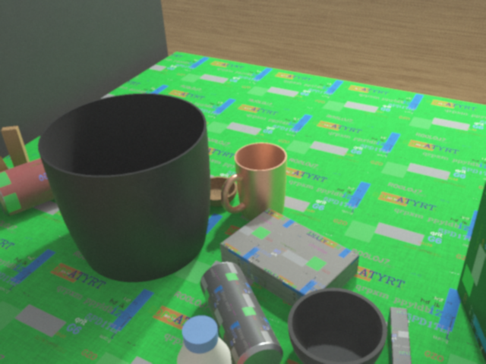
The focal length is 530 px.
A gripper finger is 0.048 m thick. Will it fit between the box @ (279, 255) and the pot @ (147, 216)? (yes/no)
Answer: No.
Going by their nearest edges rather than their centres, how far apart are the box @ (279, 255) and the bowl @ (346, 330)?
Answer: 0.005 m.
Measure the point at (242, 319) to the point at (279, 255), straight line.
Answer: 0.127 m.
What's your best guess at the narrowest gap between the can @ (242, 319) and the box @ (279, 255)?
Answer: 0.017 m.
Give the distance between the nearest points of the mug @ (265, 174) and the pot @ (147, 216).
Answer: 0.015 m.
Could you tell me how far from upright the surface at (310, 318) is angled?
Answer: 26°.
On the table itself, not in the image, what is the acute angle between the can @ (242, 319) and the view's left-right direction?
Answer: 70°.
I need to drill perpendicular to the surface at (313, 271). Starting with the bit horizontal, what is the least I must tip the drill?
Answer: 90°.
